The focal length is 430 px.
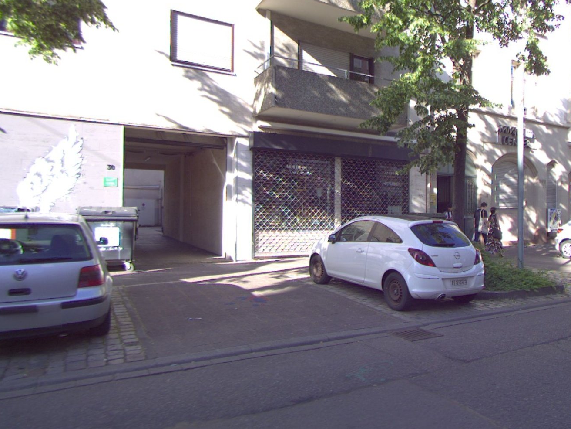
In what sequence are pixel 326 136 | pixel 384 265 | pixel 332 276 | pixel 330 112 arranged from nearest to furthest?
pixel 384 265 < pixel 332 276 < pixel 330 112 < pixel 326 136

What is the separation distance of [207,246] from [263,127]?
4.51 m

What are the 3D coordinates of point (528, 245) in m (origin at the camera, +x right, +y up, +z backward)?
(9.62, -1.20, -16.15)

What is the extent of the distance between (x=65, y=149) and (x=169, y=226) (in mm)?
10758

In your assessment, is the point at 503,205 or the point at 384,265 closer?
the point at 384,265

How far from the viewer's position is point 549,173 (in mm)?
18913

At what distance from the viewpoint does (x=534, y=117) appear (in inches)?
708

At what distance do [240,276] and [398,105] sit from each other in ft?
15.4

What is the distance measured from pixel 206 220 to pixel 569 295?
1099cm

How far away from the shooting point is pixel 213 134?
42.8 ft

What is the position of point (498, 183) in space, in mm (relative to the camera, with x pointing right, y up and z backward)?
(9210, 1281, -17741)

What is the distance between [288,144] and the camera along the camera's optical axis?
41.2ft

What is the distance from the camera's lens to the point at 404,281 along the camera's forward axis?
21.0 ft

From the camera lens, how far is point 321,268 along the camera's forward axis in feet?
29.0

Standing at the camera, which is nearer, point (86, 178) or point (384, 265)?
point (384, 265)

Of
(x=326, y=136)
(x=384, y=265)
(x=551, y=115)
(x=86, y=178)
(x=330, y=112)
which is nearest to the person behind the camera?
(x=384, y=265)

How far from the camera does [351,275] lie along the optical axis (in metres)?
7.78

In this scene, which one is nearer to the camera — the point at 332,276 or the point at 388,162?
the point at 332,276

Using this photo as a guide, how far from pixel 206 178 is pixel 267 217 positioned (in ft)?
10.5

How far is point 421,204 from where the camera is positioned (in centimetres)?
1527

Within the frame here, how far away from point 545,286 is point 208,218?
33.6 ft

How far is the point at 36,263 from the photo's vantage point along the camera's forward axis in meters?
4.62

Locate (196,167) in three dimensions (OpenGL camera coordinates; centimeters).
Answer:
(-327, 169, -1627)
